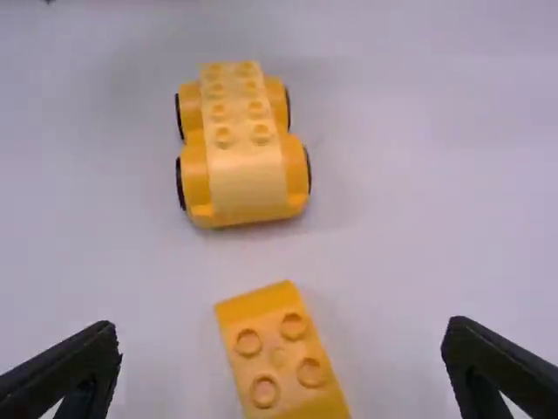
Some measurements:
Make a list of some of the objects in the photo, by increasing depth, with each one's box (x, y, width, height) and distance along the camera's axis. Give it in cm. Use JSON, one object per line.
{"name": "yellow toy brick", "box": [215, 281, 135, 138], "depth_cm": 11.3}
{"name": "yellow toy brick", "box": [176, 61, 135, 167], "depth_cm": 14.4}

